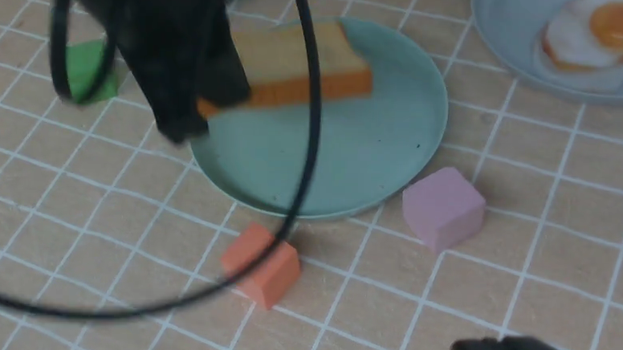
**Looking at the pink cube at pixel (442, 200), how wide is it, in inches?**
around 1.9 in

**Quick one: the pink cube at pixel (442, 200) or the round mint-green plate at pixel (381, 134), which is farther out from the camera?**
the round mint-green plate

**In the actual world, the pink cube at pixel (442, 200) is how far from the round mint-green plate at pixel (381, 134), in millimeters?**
around 95 mm

